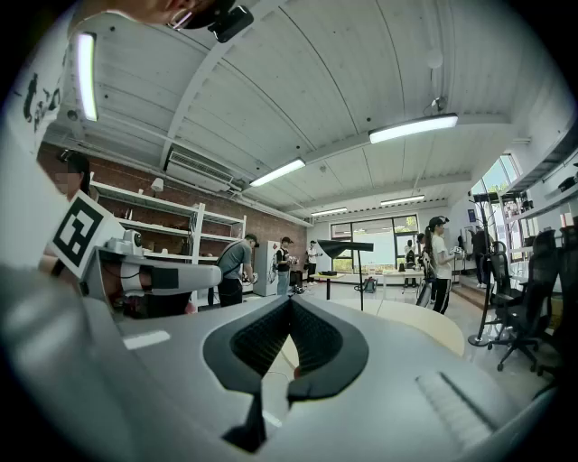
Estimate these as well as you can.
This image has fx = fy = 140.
Question: I'd like to know which is nearer the camera: point (288,160) or point (210,143). Use a full sentence.
Answer: Comparing how far point (288,160) and point (210,143) are from the camera, the nearer is point (210,143).

Question: Along the viewing direction, how far away is point (367,237)? Use a full sentence.
Answer: Seen from the camera, point (367,237) lies at a depth of 446 centimeters.

Question: Give me the depth of point (399,188). Use a full sentence.
Answer: In this image, the depth of point (399,188) is roughly 252 centimeters.

Question: Range to point (315,136)? Use a full sentence.
Answer: The camera depth at point (315,136) is 165 centimeters.

Question: Compute the depth of point (299,171) in camera coordinates. Use a full sentence.
Answer: In camera coordinates, point (299,171) has a depth of 252 centimeters.

Question: Let me know the depth of point (167,188). Use a full sentence.
Answer: The distance from the camera to point (167,188) comes out to 200 centimeters.

